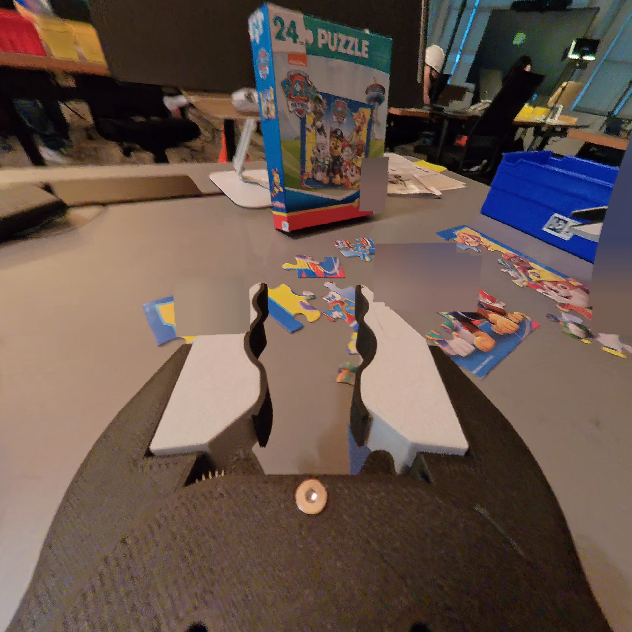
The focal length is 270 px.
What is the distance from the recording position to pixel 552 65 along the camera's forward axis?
4004 mm

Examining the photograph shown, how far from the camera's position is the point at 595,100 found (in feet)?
14.722

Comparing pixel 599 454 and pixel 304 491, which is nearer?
pixel 304 491

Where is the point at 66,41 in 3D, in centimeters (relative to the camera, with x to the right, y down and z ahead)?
(-97.4, -107.2, 103.5)

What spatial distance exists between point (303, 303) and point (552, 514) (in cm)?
23.4

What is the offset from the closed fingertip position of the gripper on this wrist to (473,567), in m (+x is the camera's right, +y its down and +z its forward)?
(0.025, 0.054, -0.111)

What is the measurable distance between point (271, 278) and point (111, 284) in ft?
0.508

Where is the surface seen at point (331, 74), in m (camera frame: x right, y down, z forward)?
(0.018, -0.283, 0.311)

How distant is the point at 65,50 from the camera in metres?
1.047

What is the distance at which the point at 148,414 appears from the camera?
0.069 m

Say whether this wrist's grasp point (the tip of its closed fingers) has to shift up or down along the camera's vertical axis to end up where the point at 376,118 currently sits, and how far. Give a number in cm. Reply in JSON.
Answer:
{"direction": "up", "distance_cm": 26.0}

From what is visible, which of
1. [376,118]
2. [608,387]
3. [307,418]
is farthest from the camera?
[376,118]

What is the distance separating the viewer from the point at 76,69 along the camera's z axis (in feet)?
3.425

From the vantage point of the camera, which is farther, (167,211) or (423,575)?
(167,211)

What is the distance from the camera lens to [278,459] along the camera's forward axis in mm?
165

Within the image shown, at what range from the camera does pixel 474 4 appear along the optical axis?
498.6 centimetres

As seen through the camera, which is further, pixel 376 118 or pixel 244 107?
pixel 376 118

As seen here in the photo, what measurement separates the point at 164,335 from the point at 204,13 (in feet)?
1.136

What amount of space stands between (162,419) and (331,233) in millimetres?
364

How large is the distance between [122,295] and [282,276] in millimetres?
155

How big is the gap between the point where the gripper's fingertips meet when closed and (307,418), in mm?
93

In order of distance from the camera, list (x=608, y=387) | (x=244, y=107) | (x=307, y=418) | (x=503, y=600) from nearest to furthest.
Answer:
(x=503, y=600) → (x=307, y=418) → (x=608, y=387) → (x=244, y=107)

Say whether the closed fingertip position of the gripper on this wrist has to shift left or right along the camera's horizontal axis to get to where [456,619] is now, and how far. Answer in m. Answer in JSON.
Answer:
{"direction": "right", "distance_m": 0.020}

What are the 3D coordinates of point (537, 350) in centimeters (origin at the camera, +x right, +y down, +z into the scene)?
(22.1, 3.5, 26.5)

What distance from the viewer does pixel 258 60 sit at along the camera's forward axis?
286 millimetres

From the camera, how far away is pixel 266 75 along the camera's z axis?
11.16 inches

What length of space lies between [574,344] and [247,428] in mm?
357
